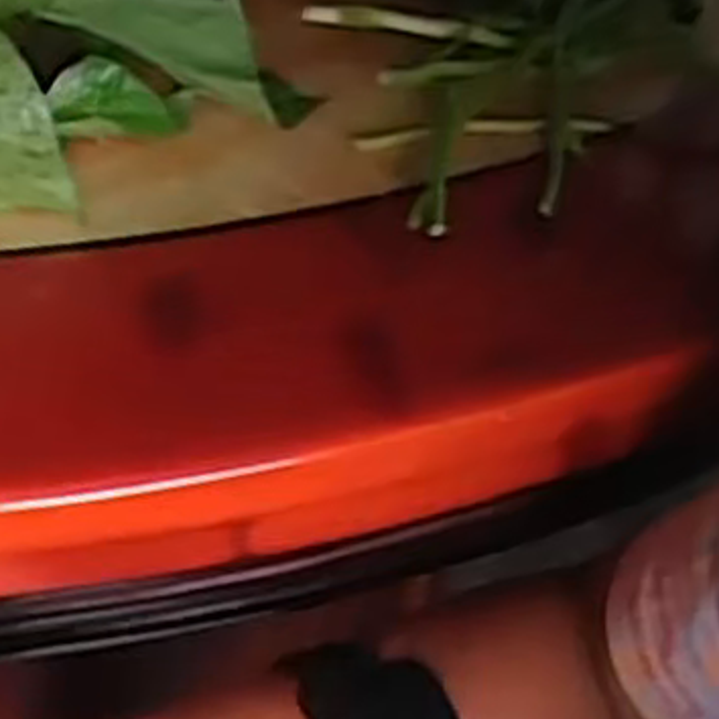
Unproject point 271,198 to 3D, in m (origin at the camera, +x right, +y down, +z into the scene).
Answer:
(-0.026, -0.046, 0.414)

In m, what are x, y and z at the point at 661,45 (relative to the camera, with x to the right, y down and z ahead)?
(0.096, -0.100, 0.464)

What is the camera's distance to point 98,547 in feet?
1.11

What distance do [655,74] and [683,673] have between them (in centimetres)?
20.3

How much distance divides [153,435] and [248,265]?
0.230ft

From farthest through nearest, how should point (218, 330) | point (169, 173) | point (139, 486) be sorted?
point (169, 173) > point (218, 330) > point (139, 486)

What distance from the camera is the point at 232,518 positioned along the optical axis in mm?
347

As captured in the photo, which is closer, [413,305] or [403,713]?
[403,713]

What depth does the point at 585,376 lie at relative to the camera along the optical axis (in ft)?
1.20

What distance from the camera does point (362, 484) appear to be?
0.35m

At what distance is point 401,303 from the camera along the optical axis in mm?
386

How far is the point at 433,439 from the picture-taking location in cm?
35.4

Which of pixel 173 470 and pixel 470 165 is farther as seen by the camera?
pixel 470 165

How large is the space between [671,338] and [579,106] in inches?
3.99

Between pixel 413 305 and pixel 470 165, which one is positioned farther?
pixel 470 165

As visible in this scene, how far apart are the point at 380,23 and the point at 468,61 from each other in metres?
0.03

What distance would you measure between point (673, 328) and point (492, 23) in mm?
133

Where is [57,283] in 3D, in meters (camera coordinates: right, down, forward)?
(-0.082, -0.020, 0.384)

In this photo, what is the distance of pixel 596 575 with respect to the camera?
389 millimetres

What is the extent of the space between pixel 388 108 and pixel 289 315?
91 millimetres

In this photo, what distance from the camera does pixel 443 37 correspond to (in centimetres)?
45.3

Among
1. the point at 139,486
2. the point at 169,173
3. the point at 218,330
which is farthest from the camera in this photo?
the point at 169,173

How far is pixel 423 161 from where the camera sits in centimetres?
42.7
